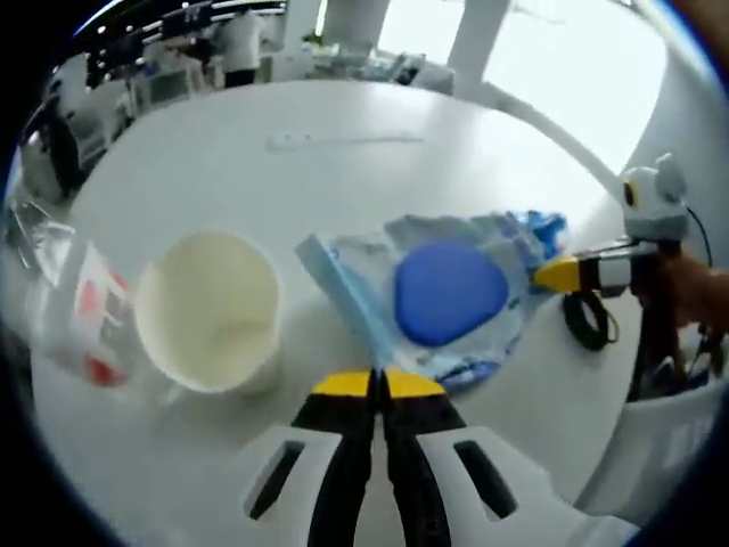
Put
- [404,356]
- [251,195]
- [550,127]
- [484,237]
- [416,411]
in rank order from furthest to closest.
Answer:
[550,127]
[251,195]
[484,237]
[404,356]
[416,411]

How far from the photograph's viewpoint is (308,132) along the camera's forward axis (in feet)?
1.148

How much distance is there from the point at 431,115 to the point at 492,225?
0.534m

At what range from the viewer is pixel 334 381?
0.095m

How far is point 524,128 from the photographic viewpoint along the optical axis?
3.547 ft

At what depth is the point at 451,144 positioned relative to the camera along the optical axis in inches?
17.66

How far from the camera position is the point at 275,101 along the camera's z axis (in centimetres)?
44.9

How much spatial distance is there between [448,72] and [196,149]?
2.297 meters

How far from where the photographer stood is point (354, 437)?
62 millimetres

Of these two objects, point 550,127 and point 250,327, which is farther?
point 550,127

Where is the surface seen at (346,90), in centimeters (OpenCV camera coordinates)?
(-8.4, -54.9, 59.5)

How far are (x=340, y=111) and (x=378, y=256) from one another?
452mm

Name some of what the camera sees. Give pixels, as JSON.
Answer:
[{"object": "red-and-white label", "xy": [88, 302]}, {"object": "black coiled cable", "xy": [587, 321]}, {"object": "cream paper cup", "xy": [211, 310]}, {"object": "round white bench", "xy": [171, 158]}]

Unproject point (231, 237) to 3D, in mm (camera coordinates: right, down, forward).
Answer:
(-63, -14, 94)

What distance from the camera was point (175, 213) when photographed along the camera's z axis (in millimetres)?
196

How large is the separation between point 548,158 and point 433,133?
64.6cm

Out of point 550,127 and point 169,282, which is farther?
point 550,127

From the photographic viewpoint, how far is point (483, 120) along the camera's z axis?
0.762 m
